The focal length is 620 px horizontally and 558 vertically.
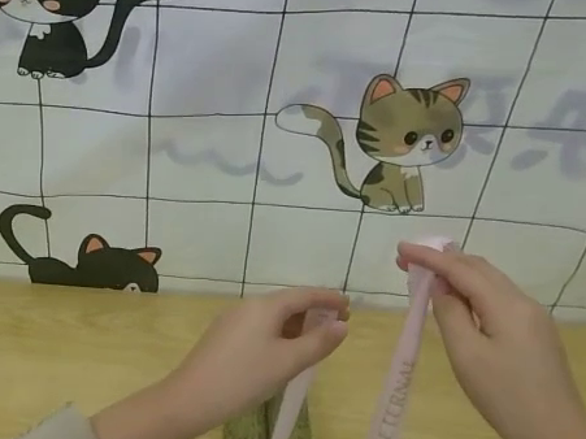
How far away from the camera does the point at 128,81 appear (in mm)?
593

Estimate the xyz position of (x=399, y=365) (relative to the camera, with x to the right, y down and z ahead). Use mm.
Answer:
(63, 99, 411)

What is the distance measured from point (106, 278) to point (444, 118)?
429mm

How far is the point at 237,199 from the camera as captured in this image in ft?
2.274

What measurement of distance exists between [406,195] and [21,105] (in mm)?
426

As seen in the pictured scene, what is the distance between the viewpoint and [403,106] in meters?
0.652

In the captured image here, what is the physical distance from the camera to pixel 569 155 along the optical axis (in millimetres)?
698

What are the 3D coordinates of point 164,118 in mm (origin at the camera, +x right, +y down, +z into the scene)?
(-131, -116, 623)

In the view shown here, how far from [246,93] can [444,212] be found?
0.268m

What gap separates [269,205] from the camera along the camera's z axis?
0.702 m

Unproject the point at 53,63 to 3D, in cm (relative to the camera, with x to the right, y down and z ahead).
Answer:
(-23.5, -17.3, 57.4)

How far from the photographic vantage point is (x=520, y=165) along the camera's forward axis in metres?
0.704

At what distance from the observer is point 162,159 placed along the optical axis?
0.654 m

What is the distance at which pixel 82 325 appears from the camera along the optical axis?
682mm

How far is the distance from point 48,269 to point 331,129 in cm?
38.3

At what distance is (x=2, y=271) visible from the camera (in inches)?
28.98
